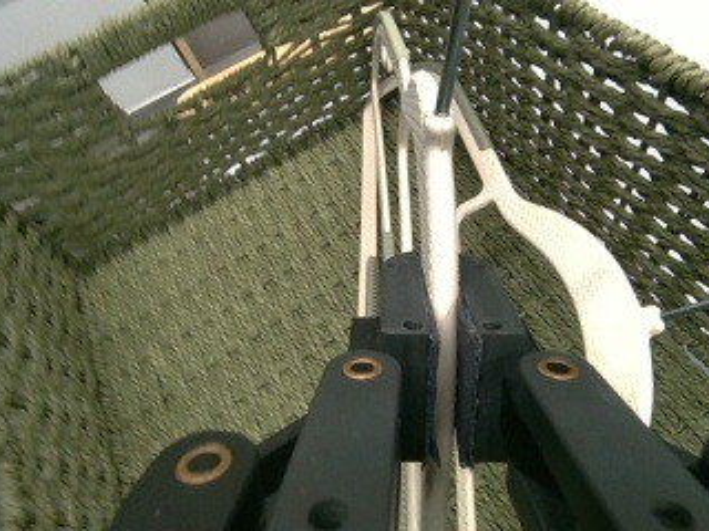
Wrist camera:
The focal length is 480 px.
[request] Distance from camera: which is greater, the spot at pixel x=3, y=485 or the spot at pixel x=89, y=425? Format: JSON
[reply] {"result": "spot at pixel x=89, y=425"}
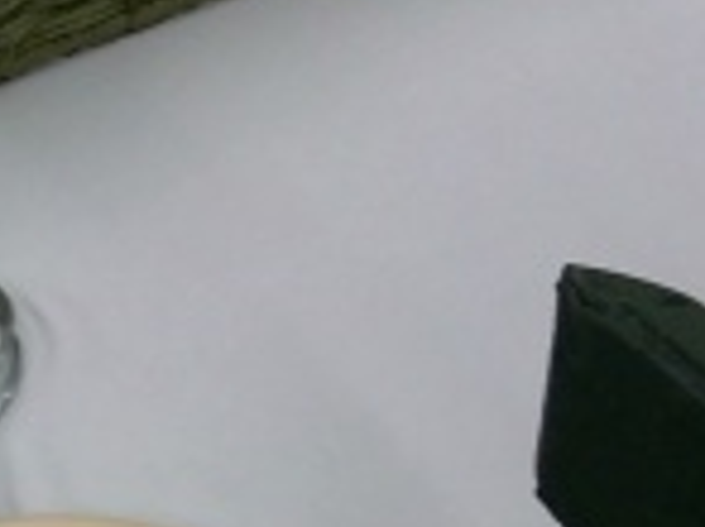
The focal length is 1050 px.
[request] Distance from camera: which is greater, the spot at pixel x=434, y=45 or the spot at pixel x=333, y=385? Format: JSON
[reply] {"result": "spot at pixel x=434, y=45"}
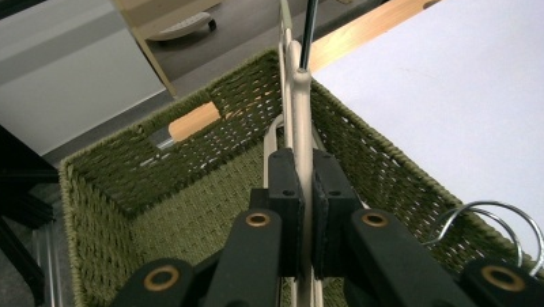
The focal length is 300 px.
[request] Distance from camera: which is greater, the basket at x=206, y=203 or the spot at pixel x=19, y=78? Format: JSON
[reply] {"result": "spot at pixel x=19, y=78"}
